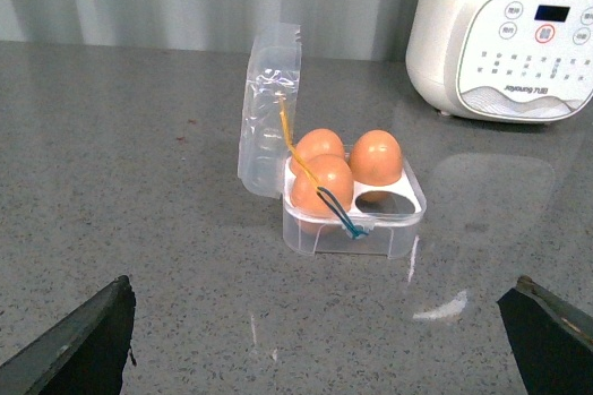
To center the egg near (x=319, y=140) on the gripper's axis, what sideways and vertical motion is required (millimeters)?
It's 23 mm to the right and 64 mm down in the gripper's frame.
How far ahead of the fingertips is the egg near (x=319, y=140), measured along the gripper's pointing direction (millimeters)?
239 mm along the approach axis.
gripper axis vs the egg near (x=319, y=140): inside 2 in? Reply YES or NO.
NO
